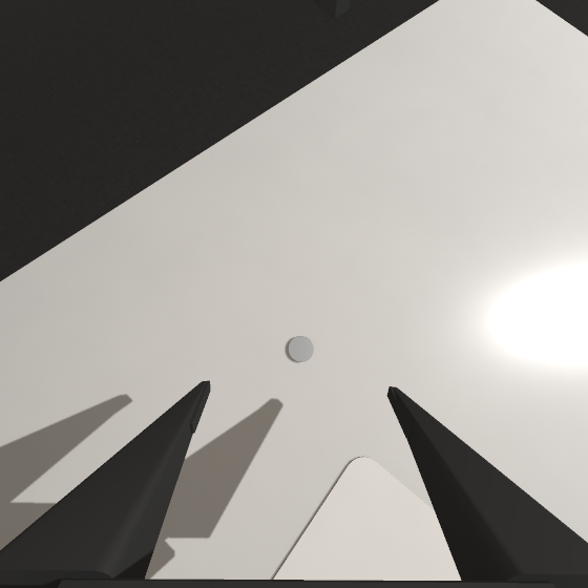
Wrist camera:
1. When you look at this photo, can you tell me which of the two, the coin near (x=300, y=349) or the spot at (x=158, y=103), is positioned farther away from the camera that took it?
The spot at (x=158, y=103), it's more distant.
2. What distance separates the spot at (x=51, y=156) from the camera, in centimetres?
About 131.3 centimetres.
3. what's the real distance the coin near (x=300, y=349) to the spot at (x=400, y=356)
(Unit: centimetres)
My estimate is 7.1 centimetres.
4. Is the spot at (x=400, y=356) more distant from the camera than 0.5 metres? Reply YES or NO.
NO
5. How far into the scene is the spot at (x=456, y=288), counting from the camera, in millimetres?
Approximately 209 millimetres.
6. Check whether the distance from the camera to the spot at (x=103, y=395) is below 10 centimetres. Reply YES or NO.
NO
